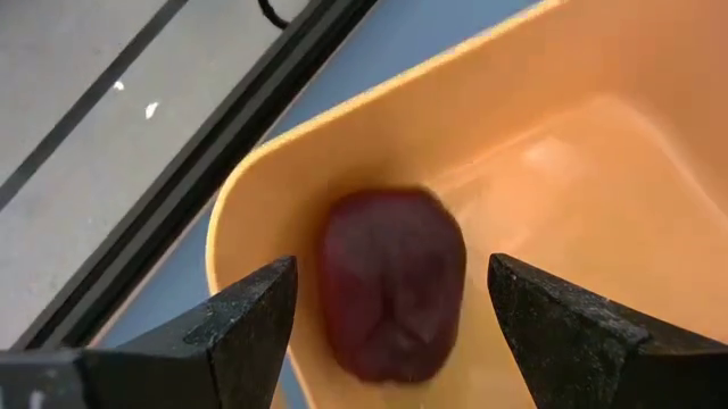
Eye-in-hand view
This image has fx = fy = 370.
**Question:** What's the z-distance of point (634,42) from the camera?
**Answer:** It's roughly 13.9 cm from the lens.

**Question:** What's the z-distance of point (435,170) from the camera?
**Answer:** It's roughly 16.9 cm from the lens.

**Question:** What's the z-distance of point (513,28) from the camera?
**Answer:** It's roughly 11.5 cm from the lens.

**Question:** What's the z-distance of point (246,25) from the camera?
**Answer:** It's roughly 124.3 cm from the lens.

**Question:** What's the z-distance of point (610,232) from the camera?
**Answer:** It's roughly 15.7 cm from the lens.

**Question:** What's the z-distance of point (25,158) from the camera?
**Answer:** It's roughly 126.4 cm from the lens.

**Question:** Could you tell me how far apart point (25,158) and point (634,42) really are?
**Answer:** roughly 171.4 cm

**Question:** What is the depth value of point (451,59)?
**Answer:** It's 11.5 cm away.

